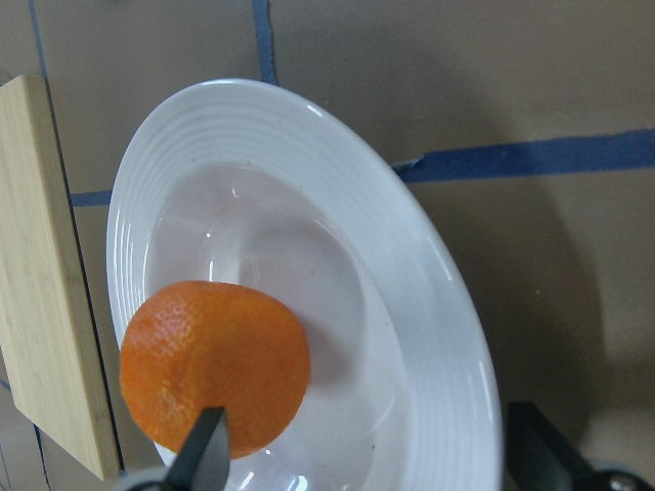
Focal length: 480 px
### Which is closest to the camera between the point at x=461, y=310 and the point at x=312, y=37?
point at x=461, y=310

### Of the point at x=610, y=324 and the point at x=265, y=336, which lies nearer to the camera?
point at x=610, y=324

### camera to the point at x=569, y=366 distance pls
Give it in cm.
14.4

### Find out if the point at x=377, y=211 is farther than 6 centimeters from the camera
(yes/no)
yes

